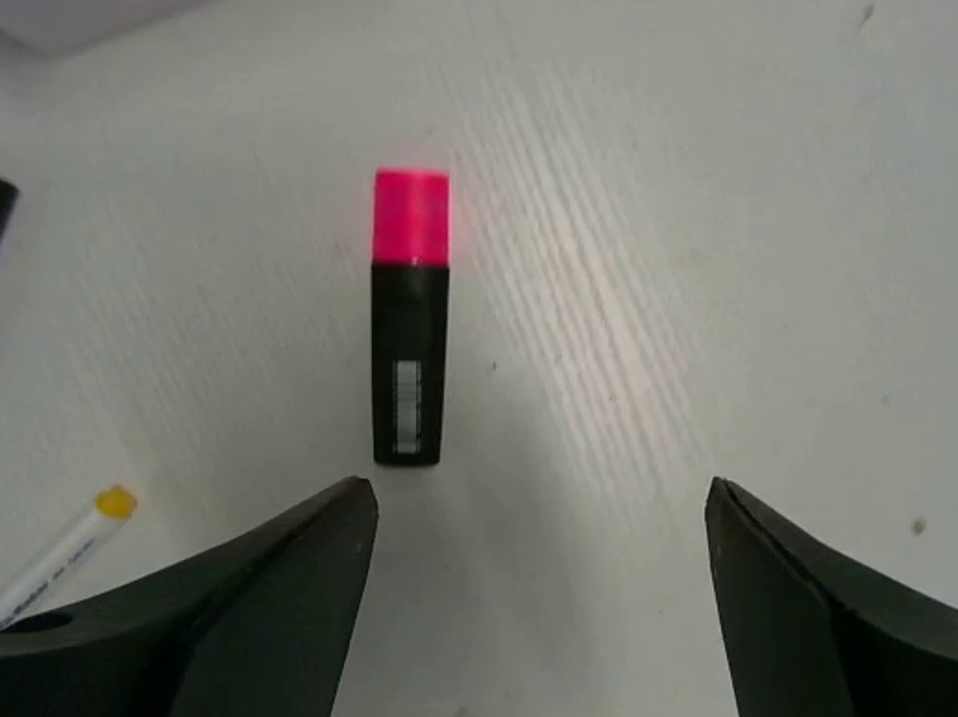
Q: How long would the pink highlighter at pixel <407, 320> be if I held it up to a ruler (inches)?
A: I'd put the pink highlighter at pixel <407, 320> at 4.1 inches.
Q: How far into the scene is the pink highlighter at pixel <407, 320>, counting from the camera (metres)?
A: 0.254 metres or so.
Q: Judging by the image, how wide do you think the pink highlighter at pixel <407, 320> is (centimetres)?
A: Probably around 2.6 centimetres.
